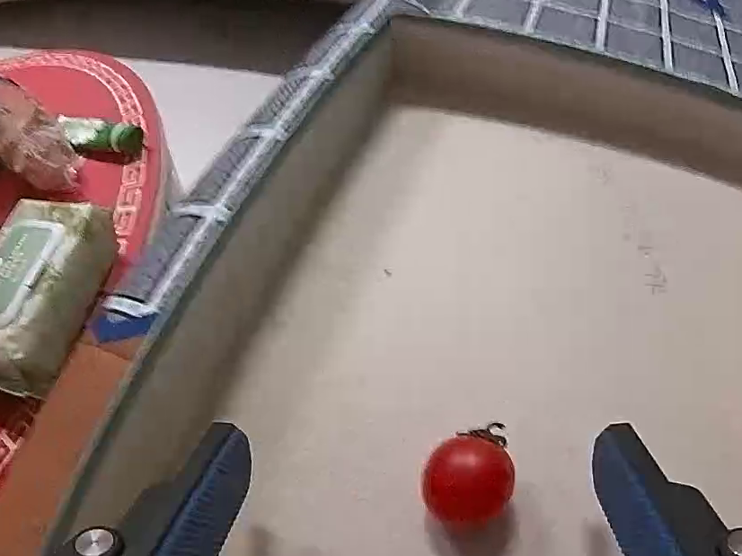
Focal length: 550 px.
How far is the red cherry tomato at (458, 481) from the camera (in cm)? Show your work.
True size ≈ 2.1 cm
Endpoints: (422, 492), (513, 466)
Size in the image = √((513 - 422)² + (492 - 466)²) = 95 px
Distance from the camera = focal length × true size / size in the image = 550 × 2.1 / 95 = 12.2 cm
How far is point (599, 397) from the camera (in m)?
0.147
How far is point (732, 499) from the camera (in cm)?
12.8
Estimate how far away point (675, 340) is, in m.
0.158
